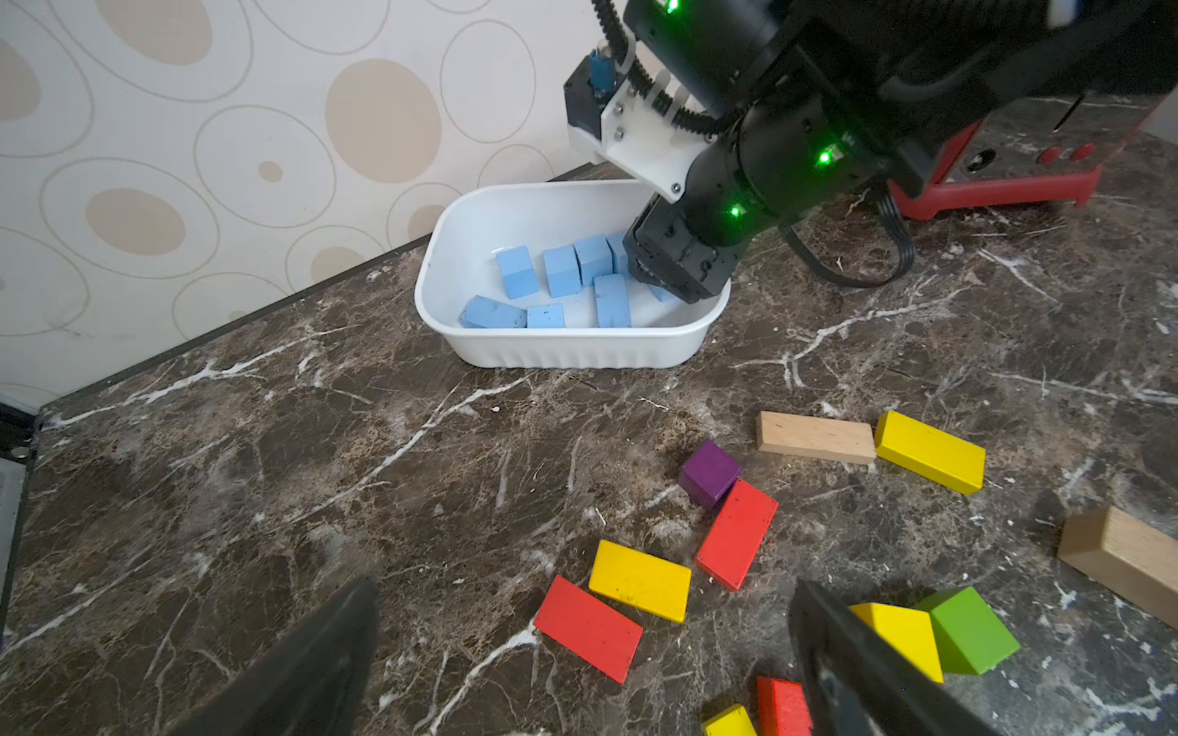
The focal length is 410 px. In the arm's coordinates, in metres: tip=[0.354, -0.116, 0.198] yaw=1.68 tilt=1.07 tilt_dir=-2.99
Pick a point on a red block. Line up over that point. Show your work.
Red block: at (599, 635)
Spot straight below the gripper: (613, 638)
Offset right in the image ≈ -0.009 m
Offset up in the image ≈ 0.002 m
Image right, in the arm's axes = (cos(yaw), sin(yaw)) = (cos(1.68), sin(1.68)) = (-0.109, 0.994)
Image up, in the arm's axes = (-sin(yaw), cos(yaw)) = (-0.994, -0.109)
Move = offset right × image right + offset up × image up = -0.009 × (-0.109, 0.994) + 0.002 × (-0.994, -0.109) = (-0.001, -0.009) m
Target = tip + move = (0.354, -0.116) + (-0.001, -0.009) = (0.353, -0.125) m
Distance to move = √((-0.001)² + (-0.009)²) = 0.009 m
Already lined up (within 0.02 m)? 0.009 < 0.02, so yes
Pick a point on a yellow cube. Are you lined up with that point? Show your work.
Yellow cube: at (635, 578)
Spot straight below the gripper: (613, 638)
Offset right in the image ≈ 0.015 m
Offset up in the image ≈ 0.030 m
Image right, in the arm's axes = (cos(yaw), sin(yaw)) = (cos(1.68), sin(1.68)) = (-0.109, 0.994)
Image up, in the arm's axes = (-sin(yaw), cos(yaw)) = (-0.994, -0.109)
Move = offset right × image right + offset up × image up = 0.015 × (-0.109, 0.994) + 0.030 × (-0.994, -0.109) = (-0.031, 0.012) m
Target = tip + move = (0.354, -0.116) + (-0.031, 0.012) = (0.323, -0.104) m
Distance to move = √((-0.031)² + 0.012²) = 0.033 m
Lined up (within 0.02 m)? 0.033 ≥ 0.02, so no
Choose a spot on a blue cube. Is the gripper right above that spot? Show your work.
Blue cube: at (517, 272)
Spot straight below the gripper: (613, 638)
Offset right in the image ≈ -0.074 m
Offset up in the image ≈ 0.265 m
Image right, in the arm's axes = (cos(yaw), sin(yaw)) = (cos(1.68), sin(1.68)) = (-0.109, 0.994)
Image up, in the arm's axes = (-sin(yaw), cos(yaw)) = (-0.994, -0.109)
Move = offset right × image right + offset up × image up = -0.074 × (-0.109, 0.994) + 0.265 × (-0.994, -0.109) = (-0.255, -0.102) m
Target = tip + move = (0.354, -0.116) + (-0.255, -0.102) = (0.099, -0.218) m
Distance to move = √((-0.255)² + (-0.102)²) = 0.275 m
Lined up (within 0.02 m)? 0.275 ≥ 0.02, so no
